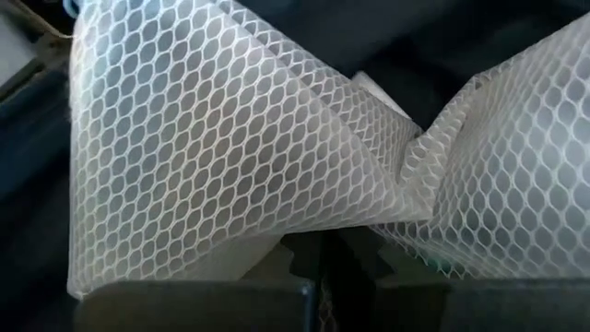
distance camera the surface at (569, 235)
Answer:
I'd say 0.074 m.
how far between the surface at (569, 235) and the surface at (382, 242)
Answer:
Best guess: 0.047 m.
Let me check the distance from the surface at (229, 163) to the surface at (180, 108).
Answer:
The distance is about 0.020 m.
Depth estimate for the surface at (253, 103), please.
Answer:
I'd say 0.081 m.
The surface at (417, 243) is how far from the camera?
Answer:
Its depth is about 0.089 m.
